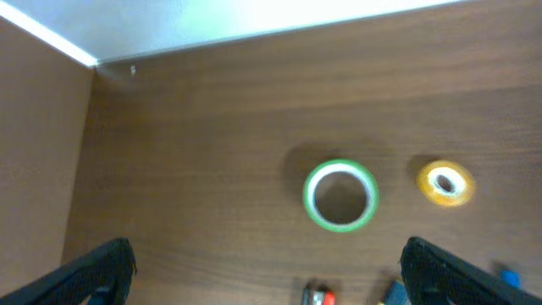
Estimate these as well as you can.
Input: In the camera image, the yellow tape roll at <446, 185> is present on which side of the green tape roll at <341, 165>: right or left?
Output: right
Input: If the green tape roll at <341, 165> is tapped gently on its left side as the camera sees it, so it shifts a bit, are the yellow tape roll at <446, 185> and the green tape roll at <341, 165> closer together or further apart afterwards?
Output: closer together
